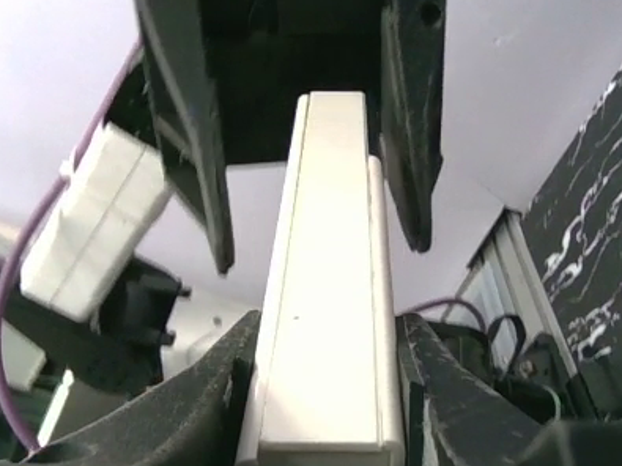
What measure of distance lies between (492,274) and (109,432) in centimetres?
76.5

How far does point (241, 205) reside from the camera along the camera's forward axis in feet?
2.73

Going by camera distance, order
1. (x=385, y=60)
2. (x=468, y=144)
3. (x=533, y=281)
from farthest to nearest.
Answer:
(x=468, y=144), (x=533, y=281), (x=385, y=60)

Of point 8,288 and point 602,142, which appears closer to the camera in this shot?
point 8,288

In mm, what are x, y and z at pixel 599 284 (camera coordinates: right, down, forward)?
(257, 46, 588)

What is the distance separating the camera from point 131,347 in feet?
1.70

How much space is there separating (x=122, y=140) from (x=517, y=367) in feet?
1.49

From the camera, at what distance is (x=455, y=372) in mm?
104

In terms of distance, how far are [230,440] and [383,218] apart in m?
0.06

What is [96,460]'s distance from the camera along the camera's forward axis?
0.07 m

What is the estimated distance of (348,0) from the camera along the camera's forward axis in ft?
0.80

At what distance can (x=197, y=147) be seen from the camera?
220 mm

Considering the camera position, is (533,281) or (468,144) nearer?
(533,281)

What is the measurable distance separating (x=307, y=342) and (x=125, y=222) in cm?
33.4

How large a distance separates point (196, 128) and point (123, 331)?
338 mm

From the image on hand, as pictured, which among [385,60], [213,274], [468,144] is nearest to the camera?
[385,60]

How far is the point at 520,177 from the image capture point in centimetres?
79.3

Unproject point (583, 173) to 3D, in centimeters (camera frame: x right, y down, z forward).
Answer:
(28.4, -6.2, 69.1)

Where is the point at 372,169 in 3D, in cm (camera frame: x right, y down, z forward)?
(1.6, -1.6, 17.3)

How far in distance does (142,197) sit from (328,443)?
1.095 ft

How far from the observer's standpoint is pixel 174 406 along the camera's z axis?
0.301 ft

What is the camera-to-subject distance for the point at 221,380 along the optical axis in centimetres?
10.5
